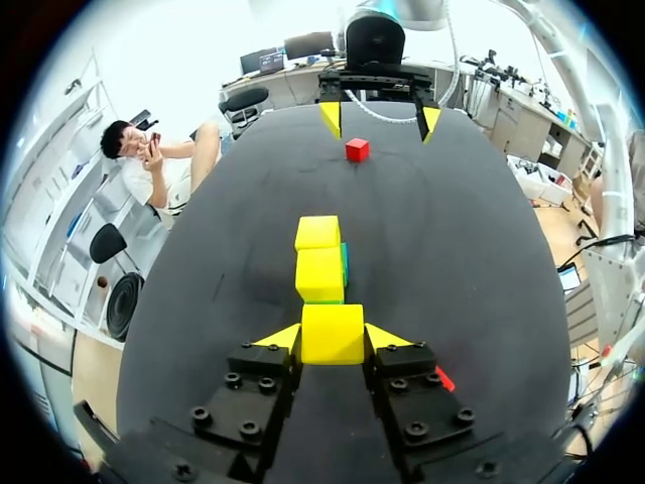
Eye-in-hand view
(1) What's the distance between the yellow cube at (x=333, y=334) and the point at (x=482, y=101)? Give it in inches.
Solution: Approx. 103.5 in.
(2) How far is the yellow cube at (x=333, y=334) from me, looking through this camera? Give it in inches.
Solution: Approx. 3.8 in.
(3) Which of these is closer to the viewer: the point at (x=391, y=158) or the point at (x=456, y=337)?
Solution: The point at (x=456, y=337).
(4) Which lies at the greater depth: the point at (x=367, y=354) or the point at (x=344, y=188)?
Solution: The point at (x=344, y=188).
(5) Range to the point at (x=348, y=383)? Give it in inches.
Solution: Approx. 6.8 in.
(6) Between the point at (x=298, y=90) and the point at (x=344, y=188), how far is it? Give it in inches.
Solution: Approx. 98.5 in.
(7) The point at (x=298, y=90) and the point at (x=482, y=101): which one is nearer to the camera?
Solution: The point at (x=482, y=101).
